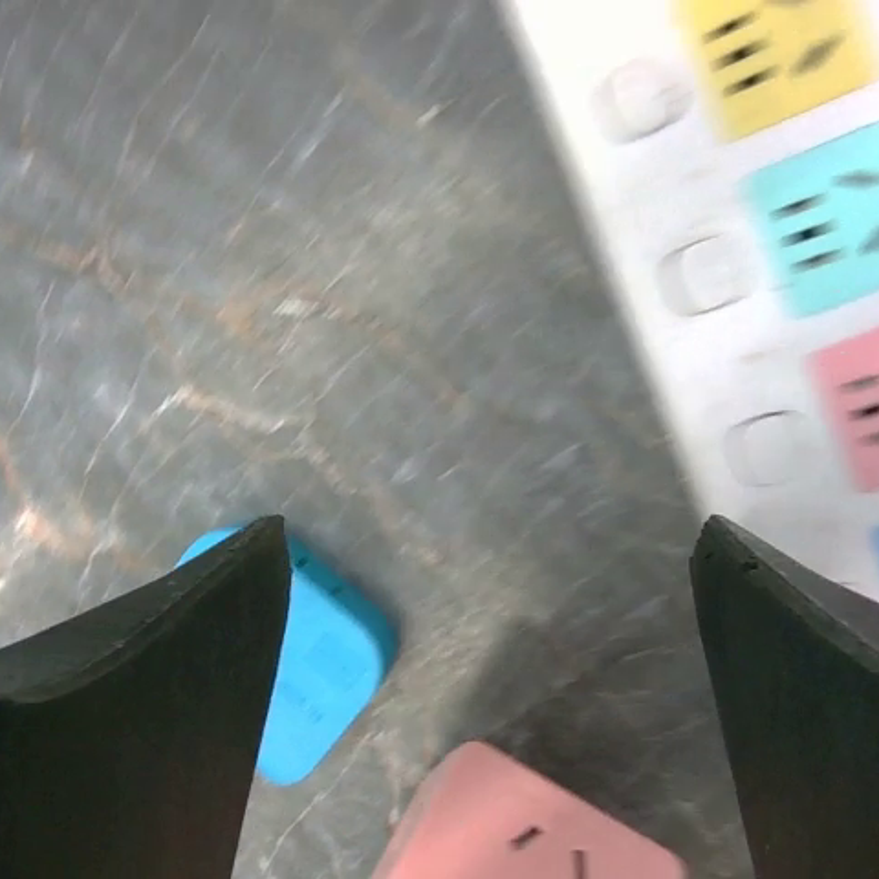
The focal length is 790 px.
Current distance from fingertips to the pink socket located at [495, 824] in centimeters? -> 7.1 centimetres
